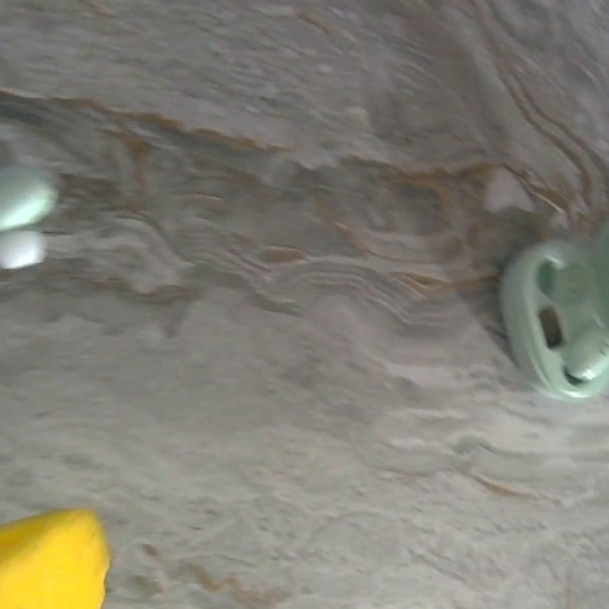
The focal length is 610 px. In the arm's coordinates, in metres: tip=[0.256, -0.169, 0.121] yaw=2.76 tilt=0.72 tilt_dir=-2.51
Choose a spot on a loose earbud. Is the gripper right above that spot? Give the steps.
Loose earbud: pixel (5, 197)
Going straight down, the gripper lands at: (261, 466)
Gap right in the image: about -0.073 m
Gap up in the image: about 0.073 m
Image right, in the arm's axes = (cos(yaw), sin(yaw)) = (cos(2.76), sin(2.76)) = (-0.928, 0.372)
Image up, in the arm's axes = (-sin(yaw), cos(yaw)) = (-0.372, -0.928)
Move = gap right * image right + gap up * image up = -0.073 * (-0.928, 0.372) + 0.073 * (-0.372, -0.928) = (0.041, -0.095) m
Goal = tip + move = (0.256, -0.169) + (0.041, -0.095) = (0.297, -0.264) m
Length of the move = sqrt(0.041^2 + (-0.095)^2) = 0.103 m
Lined up (within 0.02 m)? 0.103 >= 0.02, so no
